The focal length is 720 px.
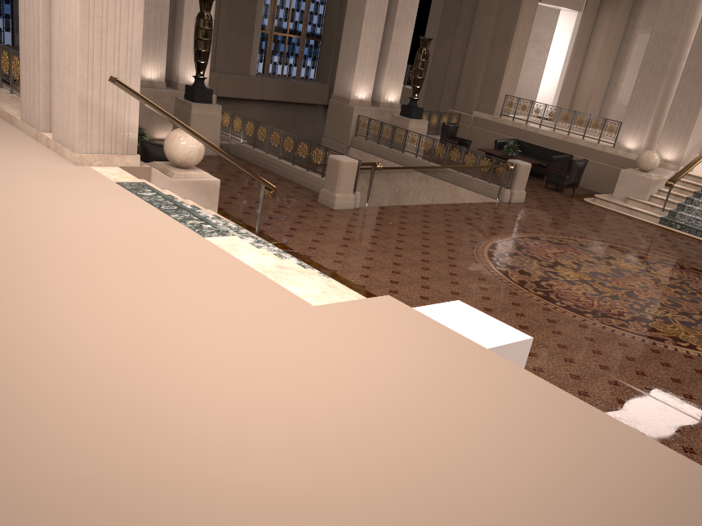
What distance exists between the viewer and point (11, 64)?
418 inches

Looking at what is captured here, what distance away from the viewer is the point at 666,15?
17.4 meters

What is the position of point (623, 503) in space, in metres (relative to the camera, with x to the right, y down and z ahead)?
(1.34, 1.18, 3.44)

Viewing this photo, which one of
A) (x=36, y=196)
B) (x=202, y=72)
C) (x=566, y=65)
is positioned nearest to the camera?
(x=36, y=196)

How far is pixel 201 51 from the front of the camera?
553 inches

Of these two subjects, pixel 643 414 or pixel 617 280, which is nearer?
pixel 643 414

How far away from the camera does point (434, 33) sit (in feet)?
75.0

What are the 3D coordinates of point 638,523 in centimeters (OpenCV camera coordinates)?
(136, 123, 330)

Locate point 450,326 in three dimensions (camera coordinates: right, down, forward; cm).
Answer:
(80, 51, 574)

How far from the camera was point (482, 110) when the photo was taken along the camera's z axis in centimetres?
2166

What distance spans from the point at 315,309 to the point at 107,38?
4.33 metres

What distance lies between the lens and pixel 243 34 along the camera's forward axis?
77.7 feet

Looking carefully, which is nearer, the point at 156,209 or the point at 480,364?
the point at 480,364

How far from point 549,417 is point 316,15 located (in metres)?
23.9

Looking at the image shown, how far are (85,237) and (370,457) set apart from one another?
340 centimetres

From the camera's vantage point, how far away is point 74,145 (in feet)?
25.9

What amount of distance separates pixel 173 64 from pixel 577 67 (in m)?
14.2

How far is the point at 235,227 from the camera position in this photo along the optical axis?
8116mm

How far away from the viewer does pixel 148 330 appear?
4353 mm

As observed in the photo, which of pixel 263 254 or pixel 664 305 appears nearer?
pixel 263 254

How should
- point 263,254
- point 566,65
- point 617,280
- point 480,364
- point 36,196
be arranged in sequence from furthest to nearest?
point 566,65 → point 617,280 → point 36,196 → point 263,254 → point 480,364

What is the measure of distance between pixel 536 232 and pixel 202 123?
6.65 meters

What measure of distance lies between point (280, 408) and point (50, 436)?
115cm
